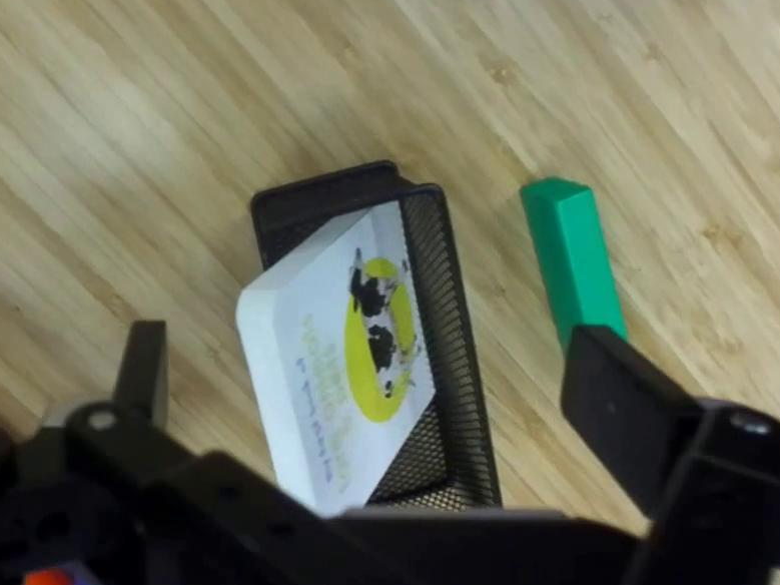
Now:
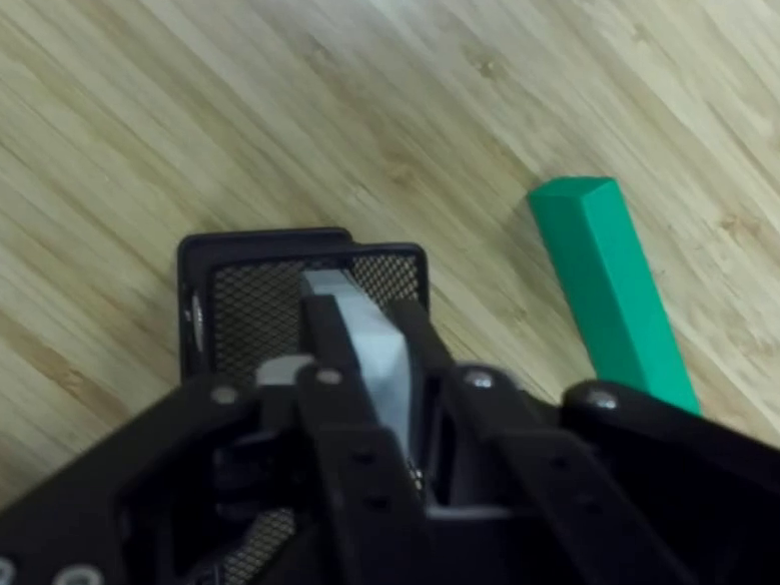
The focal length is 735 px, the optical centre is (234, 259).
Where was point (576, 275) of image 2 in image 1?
[552, 265]
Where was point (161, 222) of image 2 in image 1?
[197, 183]
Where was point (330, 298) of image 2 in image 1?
moved
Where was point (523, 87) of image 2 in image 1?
[531, 94]
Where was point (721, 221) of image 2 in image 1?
[704, 230]
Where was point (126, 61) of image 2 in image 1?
[181, 46]
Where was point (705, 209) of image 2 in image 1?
[690, 218]
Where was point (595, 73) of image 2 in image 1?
[602, 86]
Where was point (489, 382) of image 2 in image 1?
on the gripper
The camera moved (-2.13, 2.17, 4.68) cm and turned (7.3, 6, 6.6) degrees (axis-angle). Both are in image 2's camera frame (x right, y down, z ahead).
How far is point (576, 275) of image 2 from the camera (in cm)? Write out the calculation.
Match in image 1: (552, 265)
Lens distortion: small
Corrected for the turn = (552, 265) rotated by (-7.3, -6, -6.6) degrees = (470, 326)
Disparity in x = 470 - 576 = -106 px
Pixels from centre = 470 - 234 = 236 px
Depth = (focal length * move right - pixels from centre * move ahead) / disparity = (735 * (-2.13) - 236 * 4.68) / (-106) = (-1565.55 - 1104.48) / (-106) = -2670.03 / (-106) = 25.2 cm
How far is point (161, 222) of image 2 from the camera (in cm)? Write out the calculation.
Match in image 1: (197, 183)
Lens distortion: small
Corrected for the turn = (197, 183) rotated by (-7.3, -6, -6.6) degrees = (116, 286)
Disparity in y = 286 - 222 = 64 px
Pixels from centre = 286 - 259 = 27 px
Depth = (focal length * move down - pixels from centre * move ahead) / disparity = (735 * 2.17 - 27 * 4.68) / 64 = (1594.95 - 126.36) / 64 = 1468.59 / 64 = 22.9 cm
